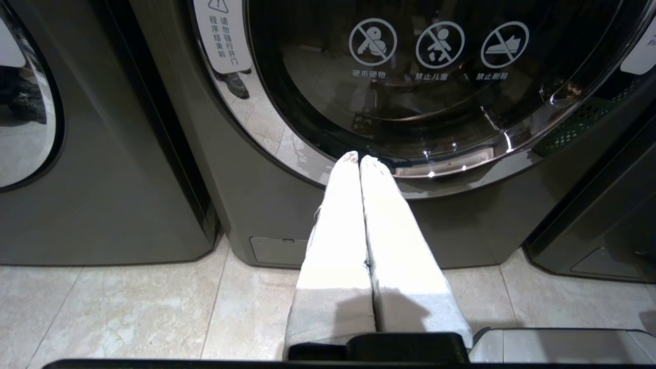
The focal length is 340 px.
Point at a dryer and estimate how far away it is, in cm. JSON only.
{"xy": [479, 91], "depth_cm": 42.0}
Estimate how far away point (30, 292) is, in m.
0.760
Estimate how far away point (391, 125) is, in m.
0.461
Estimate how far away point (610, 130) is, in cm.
47.4
